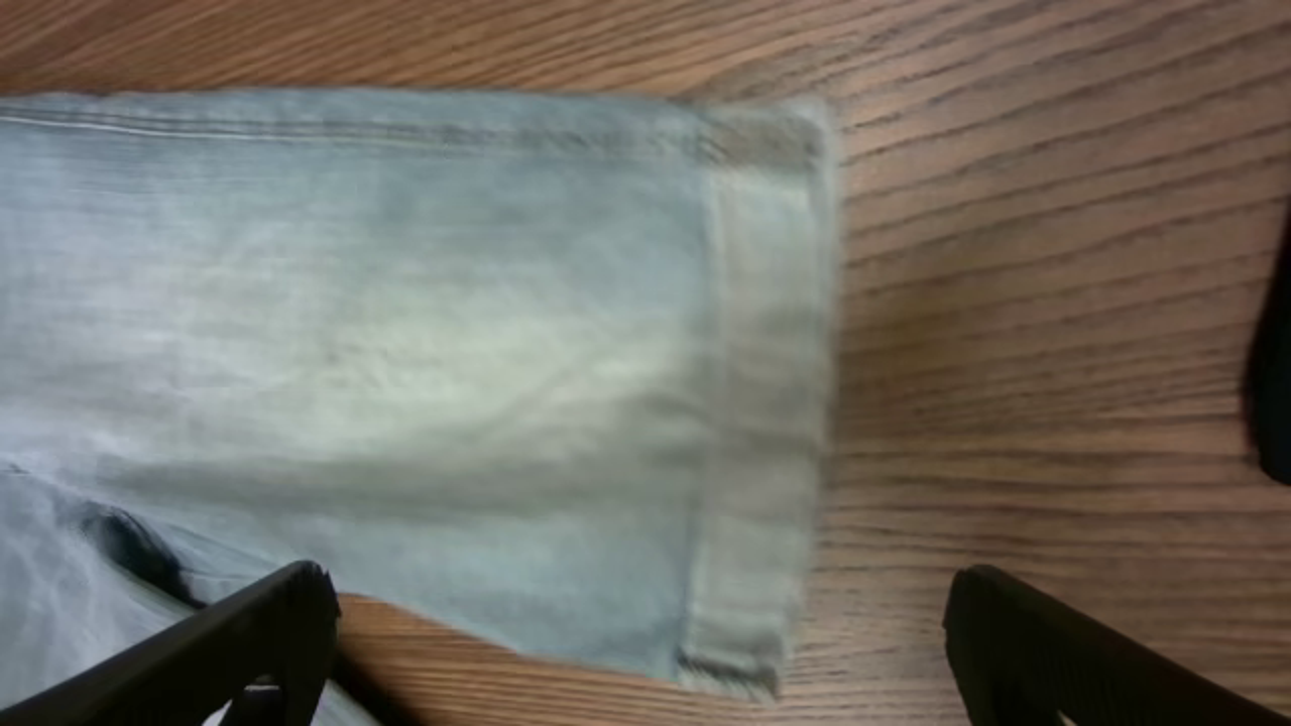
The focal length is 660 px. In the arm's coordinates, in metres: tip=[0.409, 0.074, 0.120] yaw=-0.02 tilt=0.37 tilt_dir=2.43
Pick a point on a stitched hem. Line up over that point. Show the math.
Stitched hem: pixel (773, 234)
Going straight down, the gripper lands at: (755, 394)
Gap right in the picture ≈ 0.004 m
Gap up in the picture ≈ 0.052 m
Picture right, in the arm's axes = (cos(yaw), sin(yaw)) = (cos(-0.02), sin(-0.02)) = (1.000, -0.020)
Picture up, in the arm's axes = (-sin(yaw), cos(yaw)) = (0.020, 1.000)
Move = gap right · picture right + gap up · picture up = 0.004 · (1.000, -0.020) + 0.052 · (0.020, 1.000) = (0.005, 0.052) m
Goal = tip + move = (0.409, 0.074) + (0.005, 0.052) = (0.414, 0.126) m
Distance to move = √(0.005² + 0.052²) = 0.052 m
Lined up to begin with (within 0.02 m)? 0.052 ≥ 0.02, so no
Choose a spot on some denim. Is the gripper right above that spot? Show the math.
Denim: pixel (414, 325)
Going straight down, the gripper lands at: (755, 394)
Gap right in the picture ≈ -0.132 m
Gap up in the picture ≈ 0.017 m
Picture right, in the arm's axes = (cos(yaw), sin(yaw)) = (cos(-0.02), sin(-0.02)) = (1.000, -0.020)
Picture up, in the arm's axes = (-sin(yaw), cos(yaw)) = (0.020, 1.000)
Move = gap right · picture right + gap up · picture up = -0.132 · (1.000, -0.020) + 0.017 · (0.020, 1.000) = (-0.132, 0.020) m
Goal = tip + move = (0.409, 0.074) + (-0.132, 0.020) = (0.277, 0.094) m
Distance to move = √((-0.132)² + 0.020²) = 0.134 m
Lined up (within 0.02 m)? 0.134 ≥ 0.02, so no
